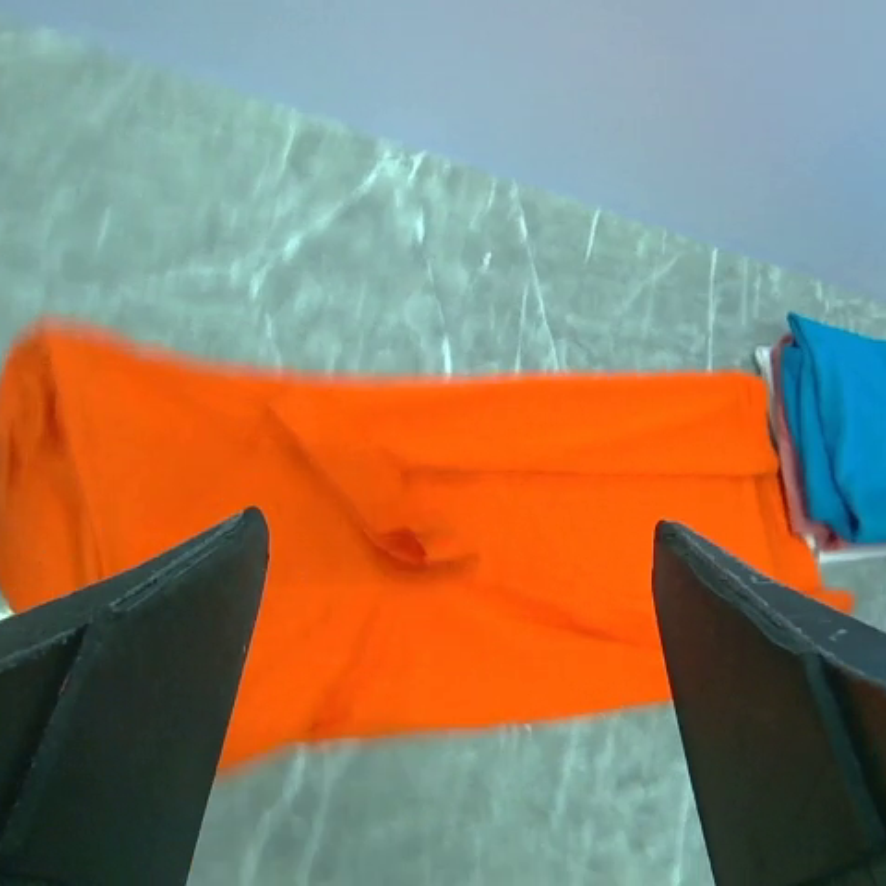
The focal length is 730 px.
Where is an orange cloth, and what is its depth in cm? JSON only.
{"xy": [462, 525], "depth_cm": 49.6}
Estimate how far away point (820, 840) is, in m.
0.07
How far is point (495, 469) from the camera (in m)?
0.51
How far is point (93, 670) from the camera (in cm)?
8.4
